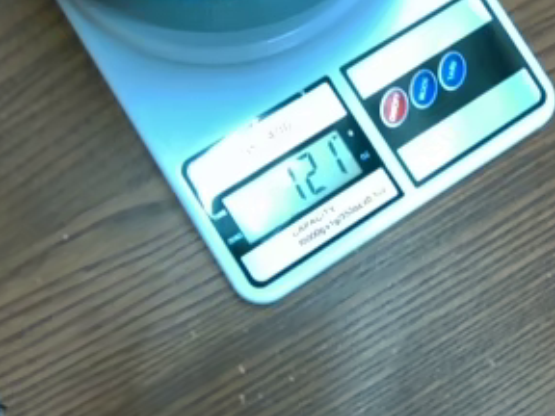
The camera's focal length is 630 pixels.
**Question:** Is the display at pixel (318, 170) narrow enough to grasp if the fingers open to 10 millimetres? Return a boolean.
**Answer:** false

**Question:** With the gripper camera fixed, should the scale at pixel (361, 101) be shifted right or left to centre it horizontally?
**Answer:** left

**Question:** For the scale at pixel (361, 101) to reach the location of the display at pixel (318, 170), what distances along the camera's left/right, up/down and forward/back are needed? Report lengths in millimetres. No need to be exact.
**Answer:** left 17 millimetres, down 27 millimetres and back 5 millimetres

